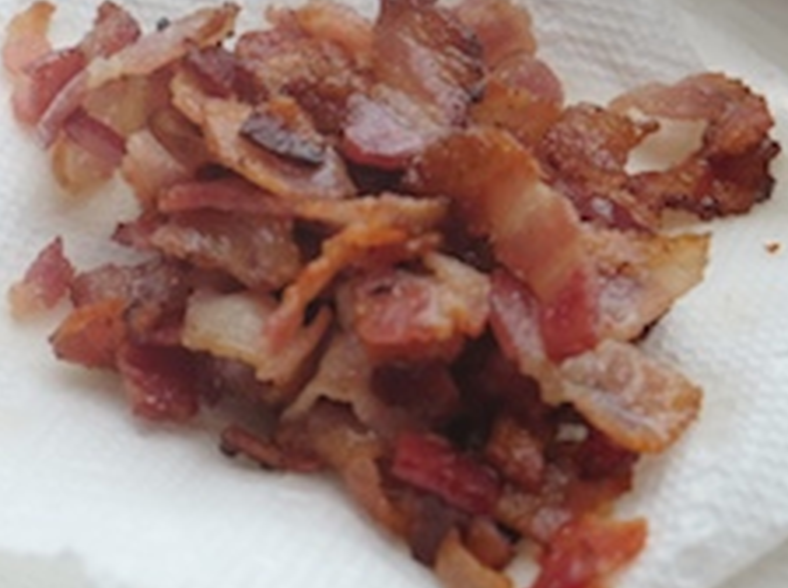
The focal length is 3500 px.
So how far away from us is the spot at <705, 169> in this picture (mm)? 536 mm
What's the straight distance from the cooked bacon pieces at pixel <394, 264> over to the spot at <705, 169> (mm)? 62 mm
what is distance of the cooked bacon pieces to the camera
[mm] 499 mm
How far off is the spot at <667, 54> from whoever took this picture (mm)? 554 mm
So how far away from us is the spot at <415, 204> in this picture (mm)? 504 mm
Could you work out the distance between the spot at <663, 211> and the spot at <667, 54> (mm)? 32 mm
